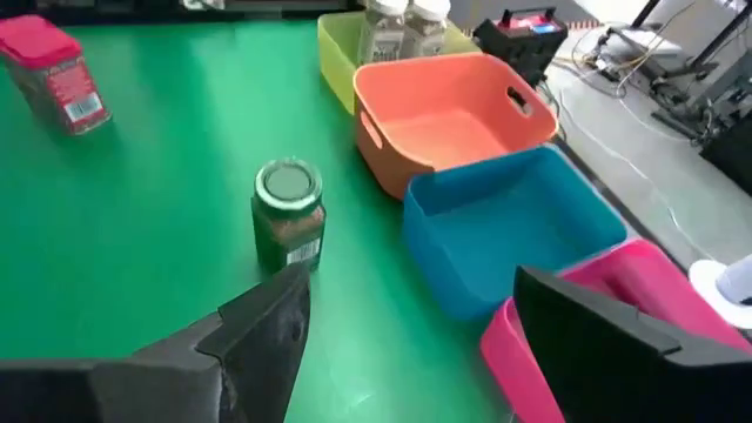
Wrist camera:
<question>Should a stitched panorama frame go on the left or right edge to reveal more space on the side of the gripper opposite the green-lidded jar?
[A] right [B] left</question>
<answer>[A]</answer>
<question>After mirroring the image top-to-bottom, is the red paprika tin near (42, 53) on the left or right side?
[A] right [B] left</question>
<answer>[B]</answer>
